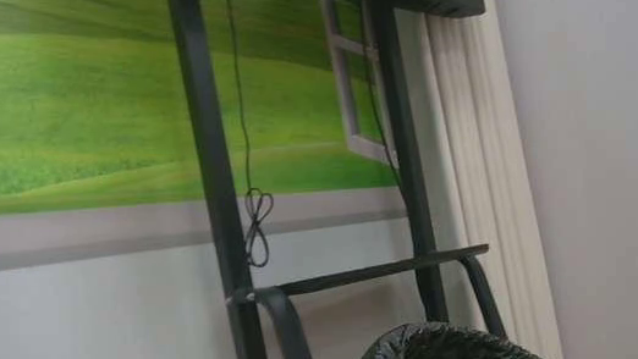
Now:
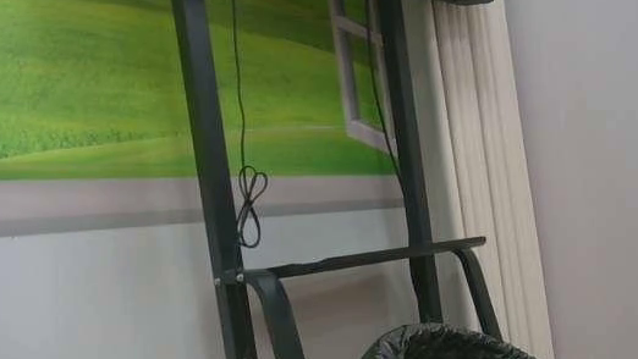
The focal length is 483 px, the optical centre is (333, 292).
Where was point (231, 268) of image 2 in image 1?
[241, 287]
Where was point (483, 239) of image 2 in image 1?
[487, 247]
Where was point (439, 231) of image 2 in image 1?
[442, 240]
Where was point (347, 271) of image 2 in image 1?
[354, 283]
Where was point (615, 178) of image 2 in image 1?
[614, 179]
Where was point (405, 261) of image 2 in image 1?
[410, 272]
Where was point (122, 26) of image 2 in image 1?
[127, 58]
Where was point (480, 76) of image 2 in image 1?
[476, 85]
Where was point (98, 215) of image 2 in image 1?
[111, 242]
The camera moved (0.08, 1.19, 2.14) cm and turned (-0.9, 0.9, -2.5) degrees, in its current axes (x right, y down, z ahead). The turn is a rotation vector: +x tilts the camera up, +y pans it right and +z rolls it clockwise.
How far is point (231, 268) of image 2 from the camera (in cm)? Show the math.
In image 1: (241, 287)
Lens distortion: small
With the camera's turn undone = (241, 287) rotated by (0.9, -0.9, 2.5) degrees = (234, 275)
Parallax in y = 275 − 268 = 7 px, too small to triangulate
Estimated depth ≈ 79.4 cm
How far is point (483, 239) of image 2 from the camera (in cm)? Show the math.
In image 1: (487, 247)
Lens distortion: small
With the camera's turn undone = (487, 247) rotated by (0.9, -0.9, 2.5) degrees = (481, 246)
Parallax in y = 246 − 239 = 7 px, too small to triangulate
Estimated depth ≈ 99.3 cm
